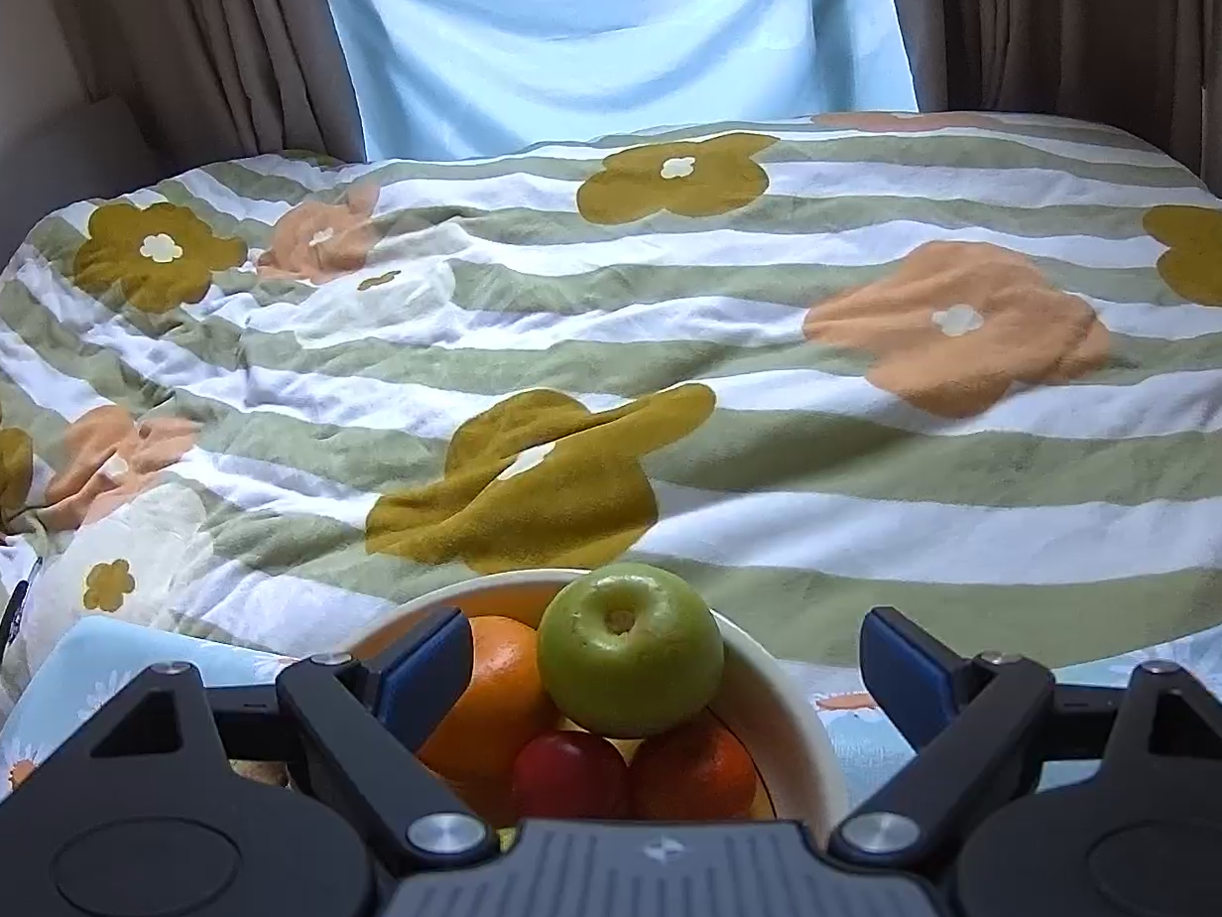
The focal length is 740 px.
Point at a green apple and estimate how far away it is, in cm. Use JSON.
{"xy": [631, 646], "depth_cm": 19.1}
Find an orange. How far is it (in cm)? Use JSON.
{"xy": [504, 704], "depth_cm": 20.7}
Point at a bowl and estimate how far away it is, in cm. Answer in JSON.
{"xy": [758, 700], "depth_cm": 20.9}
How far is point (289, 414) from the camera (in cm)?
77.9
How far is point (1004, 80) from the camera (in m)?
1.077
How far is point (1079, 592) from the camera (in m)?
0.427
